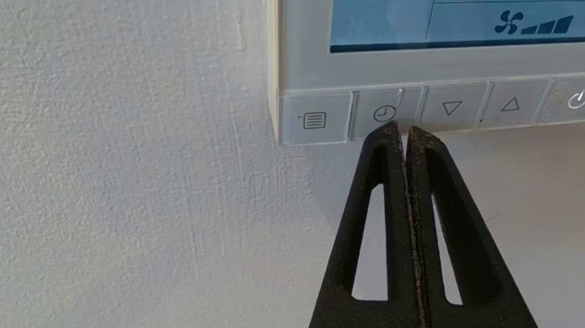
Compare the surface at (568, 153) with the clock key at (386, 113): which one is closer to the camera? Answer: That would be the clock key at (386, 113).
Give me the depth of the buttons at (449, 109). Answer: 0.115 m from the camera.
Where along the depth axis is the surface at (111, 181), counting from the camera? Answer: That's 0.141 m.
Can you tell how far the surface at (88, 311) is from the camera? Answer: Maybe 0.176 m.
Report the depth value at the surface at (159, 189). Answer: About 0.146 m from the camera.
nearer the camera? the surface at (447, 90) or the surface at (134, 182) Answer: It's the surface at (447, 90).
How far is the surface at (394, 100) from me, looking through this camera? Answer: Looks like 0.110 m.
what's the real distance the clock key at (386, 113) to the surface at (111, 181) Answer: approx 0.073 m
